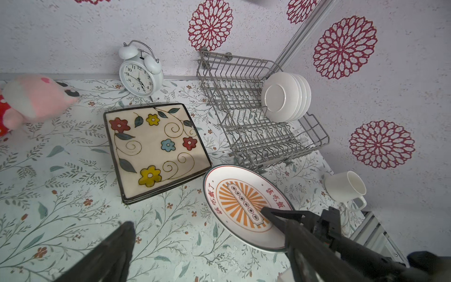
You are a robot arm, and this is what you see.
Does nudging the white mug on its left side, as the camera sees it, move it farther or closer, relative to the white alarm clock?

Farther.

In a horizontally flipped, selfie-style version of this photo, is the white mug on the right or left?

Left.

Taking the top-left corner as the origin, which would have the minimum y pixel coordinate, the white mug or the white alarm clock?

The white alarm clock.

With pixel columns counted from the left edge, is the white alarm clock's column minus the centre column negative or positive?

Negative.

